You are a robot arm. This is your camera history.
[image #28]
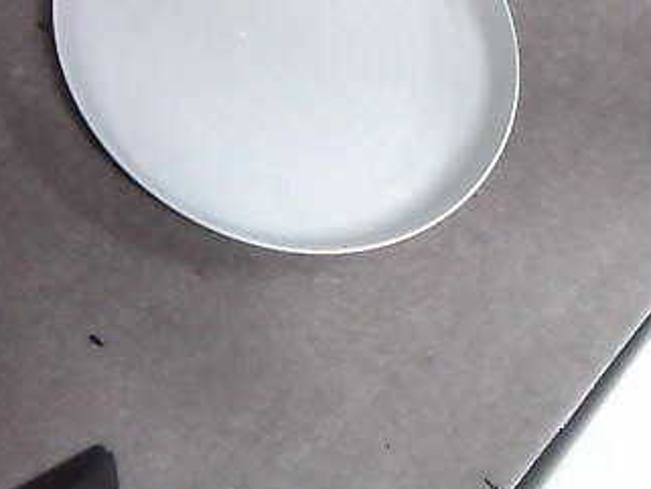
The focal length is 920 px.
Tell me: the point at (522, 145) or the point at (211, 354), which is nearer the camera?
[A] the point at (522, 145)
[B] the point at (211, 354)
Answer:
B
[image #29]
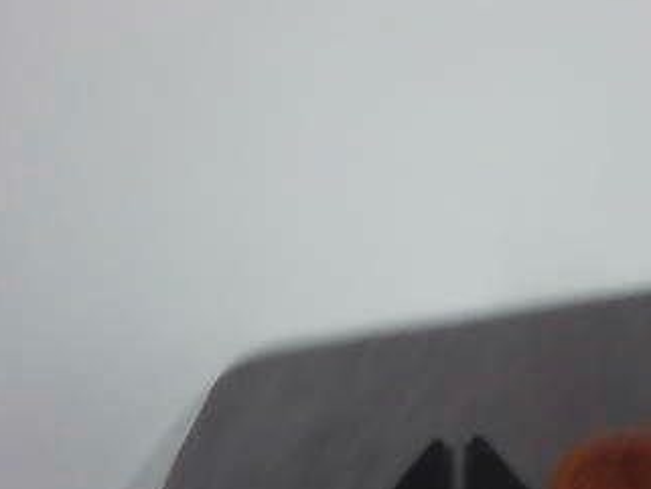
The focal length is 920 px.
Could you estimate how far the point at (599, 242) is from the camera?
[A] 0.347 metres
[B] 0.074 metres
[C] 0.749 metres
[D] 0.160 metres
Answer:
C
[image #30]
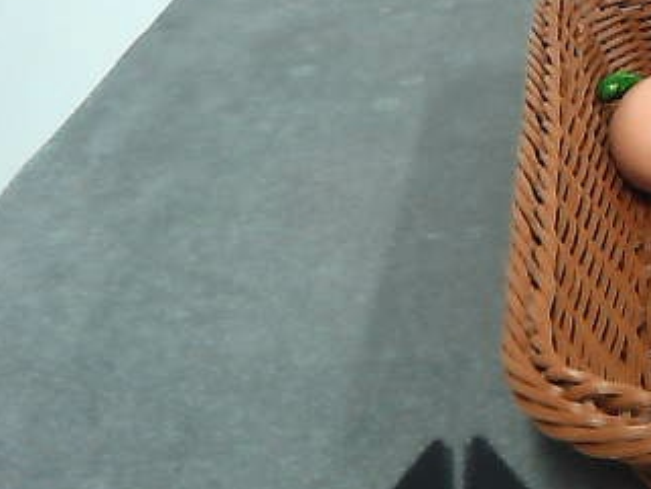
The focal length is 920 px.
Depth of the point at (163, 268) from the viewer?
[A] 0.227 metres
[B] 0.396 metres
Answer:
B
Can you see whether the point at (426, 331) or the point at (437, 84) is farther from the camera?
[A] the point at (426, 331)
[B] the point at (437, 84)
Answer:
B
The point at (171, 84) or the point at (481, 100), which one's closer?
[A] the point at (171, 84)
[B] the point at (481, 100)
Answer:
B
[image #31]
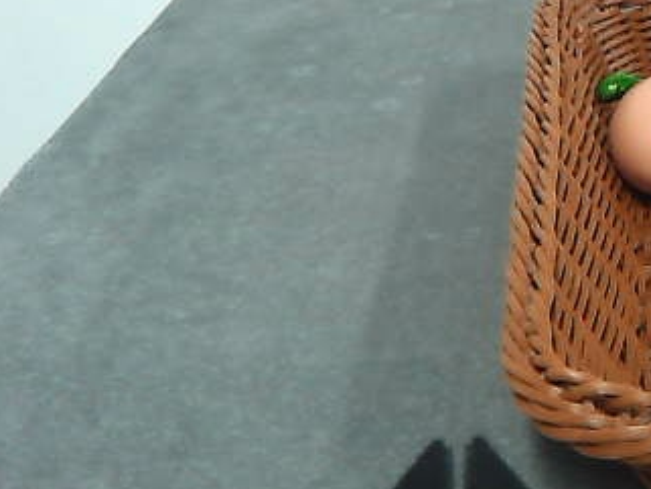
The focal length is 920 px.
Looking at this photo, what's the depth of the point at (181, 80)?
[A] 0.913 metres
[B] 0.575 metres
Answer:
B
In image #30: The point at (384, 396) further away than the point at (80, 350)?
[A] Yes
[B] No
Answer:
B
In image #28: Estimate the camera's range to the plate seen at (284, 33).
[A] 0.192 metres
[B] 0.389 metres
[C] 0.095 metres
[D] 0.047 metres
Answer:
B
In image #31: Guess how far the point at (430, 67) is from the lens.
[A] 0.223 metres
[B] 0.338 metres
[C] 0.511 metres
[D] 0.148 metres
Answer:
C
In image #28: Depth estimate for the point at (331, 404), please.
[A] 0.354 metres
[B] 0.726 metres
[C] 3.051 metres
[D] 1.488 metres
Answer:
A
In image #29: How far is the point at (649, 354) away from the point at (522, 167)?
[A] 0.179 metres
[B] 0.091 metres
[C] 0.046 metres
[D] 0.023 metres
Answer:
A
